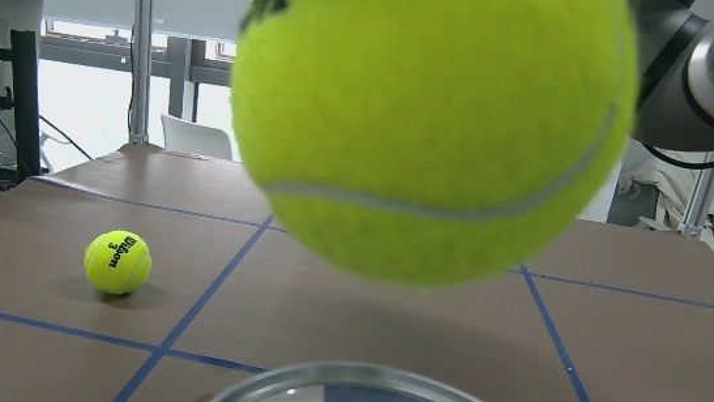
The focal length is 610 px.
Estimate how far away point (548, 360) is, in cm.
64.7
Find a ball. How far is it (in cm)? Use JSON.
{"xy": [434, 97], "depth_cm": 9.2}
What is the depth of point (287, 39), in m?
0.099
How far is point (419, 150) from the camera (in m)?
0.095
